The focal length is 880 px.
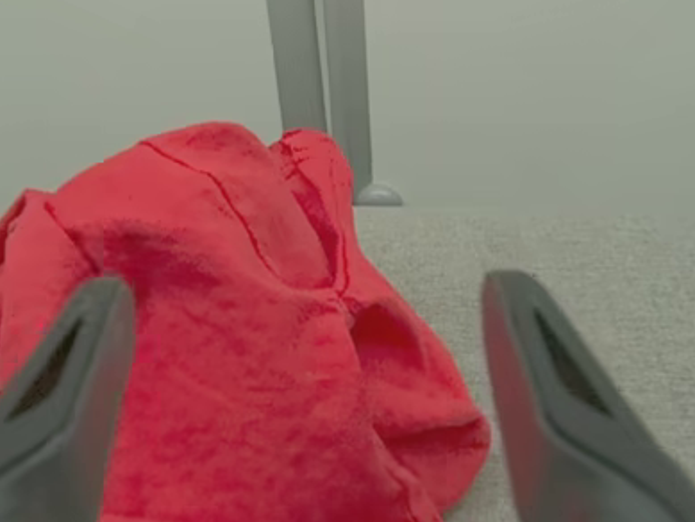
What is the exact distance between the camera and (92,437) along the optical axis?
9.1 centimetres

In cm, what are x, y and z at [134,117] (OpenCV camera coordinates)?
(-18.8, -12.8, 76.4)

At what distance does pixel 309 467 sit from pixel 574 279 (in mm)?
200

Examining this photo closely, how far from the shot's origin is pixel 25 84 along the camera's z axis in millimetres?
763

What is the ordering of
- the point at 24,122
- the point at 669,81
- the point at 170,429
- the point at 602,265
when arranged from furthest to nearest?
1. the point at 24,122
2. the point at 669,81
3. the point at 602,265
4. the point at 170,429

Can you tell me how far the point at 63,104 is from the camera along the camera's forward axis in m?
0.77

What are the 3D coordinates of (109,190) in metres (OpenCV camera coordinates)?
(-0.060, -0.018, 0.218)

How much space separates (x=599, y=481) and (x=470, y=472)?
0.589 feet

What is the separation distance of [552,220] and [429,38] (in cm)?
30.4

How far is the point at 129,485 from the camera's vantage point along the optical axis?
0.663ft

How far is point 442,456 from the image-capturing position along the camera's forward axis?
24.8cm

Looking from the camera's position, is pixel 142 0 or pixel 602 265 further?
pixel 142 0

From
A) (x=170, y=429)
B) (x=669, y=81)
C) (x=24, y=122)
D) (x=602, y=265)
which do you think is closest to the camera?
(x=170, y=429)

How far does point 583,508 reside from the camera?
0.08 metres

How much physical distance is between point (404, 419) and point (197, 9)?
55.1 centimetres

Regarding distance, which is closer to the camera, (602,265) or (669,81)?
(602,265)

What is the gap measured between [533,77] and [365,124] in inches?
5.43

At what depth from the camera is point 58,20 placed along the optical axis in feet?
2.39

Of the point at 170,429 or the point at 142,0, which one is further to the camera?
the point at 142,0

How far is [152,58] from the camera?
2.409ft

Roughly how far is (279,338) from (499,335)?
4.32 inches

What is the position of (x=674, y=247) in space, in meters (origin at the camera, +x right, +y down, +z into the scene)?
(0.141, -0.006, 0.393)

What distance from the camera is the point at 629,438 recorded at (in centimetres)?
8.4
